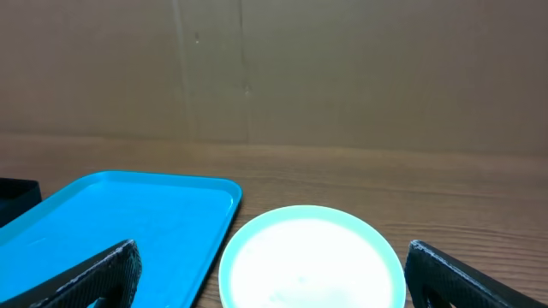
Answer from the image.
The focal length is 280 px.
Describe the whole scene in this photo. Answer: A bright blue tray and a round, pale plate with a light greenish rim rest on a brown wood-grain surface. Two dark gripper fingers reach in from the lower edges, and part of a black object shows at the left. A plain brown panel that looks like cardboard stands behind everything.
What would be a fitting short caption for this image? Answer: A robot gripper's view of a tabletop set against a plain backdrop.
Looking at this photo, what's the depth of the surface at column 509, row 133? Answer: 55.1 cm.
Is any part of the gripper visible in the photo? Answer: Yes, its dark fingers can be seen near the bottom corners.
